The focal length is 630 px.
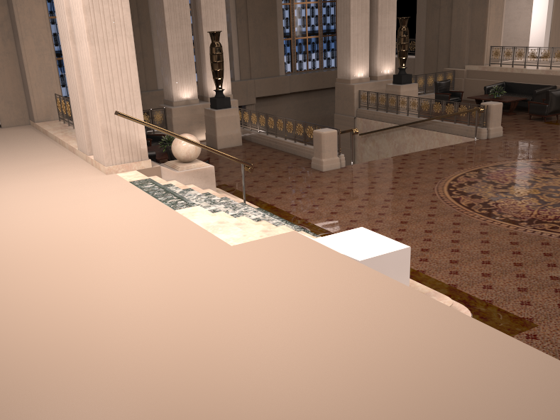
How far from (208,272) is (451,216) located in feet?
18.0

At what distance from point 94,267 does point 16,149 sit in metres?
7.13

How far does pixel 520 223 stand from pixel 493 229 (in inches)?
21.6

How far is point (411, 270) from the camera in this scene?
26.3 ft

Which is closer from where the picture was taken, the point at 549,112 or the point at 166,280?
the point at 166,280

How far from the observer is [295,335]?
4534mm

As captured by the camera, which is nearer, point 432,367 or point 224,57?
point 432,367

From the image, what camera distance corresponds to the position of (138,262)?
19.9 feet

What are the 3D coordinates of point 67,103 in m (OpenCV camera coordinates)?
(-4.49, -2.25, 13.32)

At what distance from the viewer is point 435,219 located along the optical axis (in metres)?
9.93

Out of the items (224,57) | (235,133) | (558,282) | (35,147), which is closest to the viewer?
(558,282)

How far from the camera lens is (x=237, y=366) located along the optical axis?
416 centimetres

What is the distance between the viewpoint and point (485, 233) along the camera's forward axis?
363 inches

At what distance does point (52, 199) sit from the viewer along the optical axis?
27.7 ft

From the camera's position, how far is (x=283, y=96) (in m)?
26.6

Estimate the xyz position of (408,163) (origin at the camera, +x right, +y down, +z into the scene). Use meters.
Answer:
(2.73, -0.97, 13.55)

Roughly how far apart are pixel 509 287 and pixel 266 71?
19490 mm

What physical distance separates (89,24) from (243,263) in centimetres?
505

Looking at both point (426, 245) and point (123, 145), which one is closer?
point (426, 245)

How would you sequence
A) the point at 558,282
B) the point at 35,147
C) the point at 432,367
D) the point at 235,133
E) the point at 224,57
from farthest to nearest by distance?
the point at 224,57
the point at 235,133
the point at 35,147
the point at 558,282
the point at 432,367

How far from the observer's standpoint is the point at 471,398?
3.71 metres

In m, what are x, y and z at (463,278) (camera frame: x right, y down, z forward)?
(2.26, 0.85, 7.73)

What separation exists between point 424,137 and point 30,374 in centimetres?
1446
